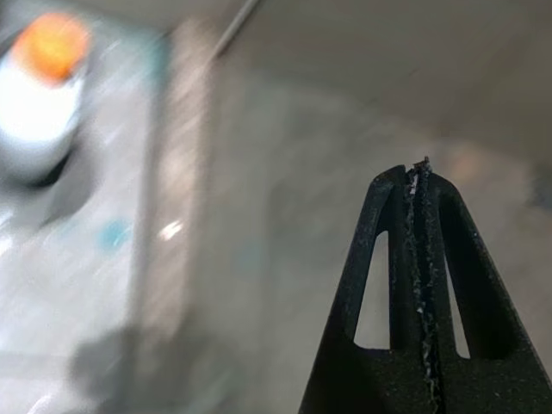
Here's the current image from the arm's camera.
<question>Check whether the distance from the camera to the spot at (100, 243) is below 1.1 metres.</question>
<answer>Yes</answer>
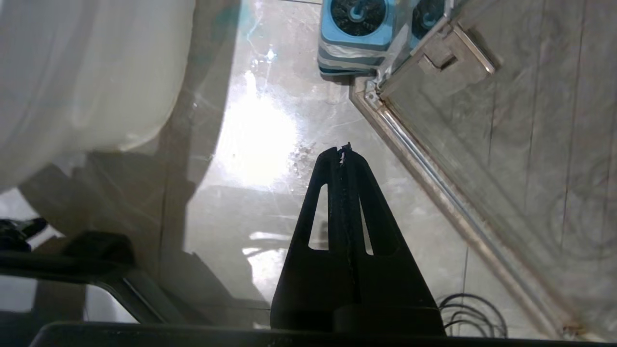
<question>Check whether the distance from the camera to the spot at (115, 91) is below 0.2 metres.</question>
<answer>No</answer>
